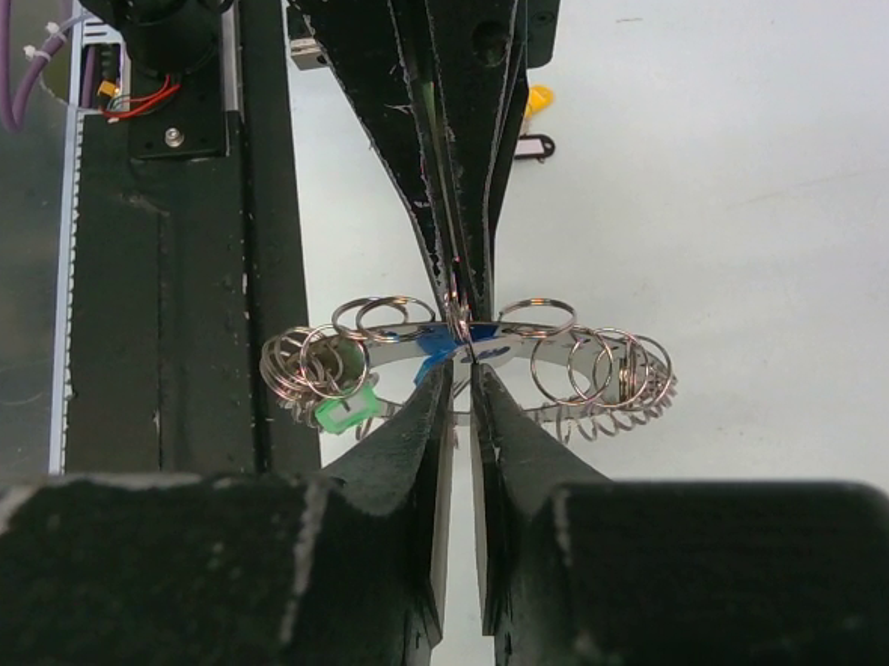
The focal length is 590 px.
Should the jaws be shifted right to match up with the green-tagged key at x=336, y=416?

no

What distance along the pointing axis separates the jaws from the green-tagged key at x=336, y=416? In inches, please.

It's 0.6in.

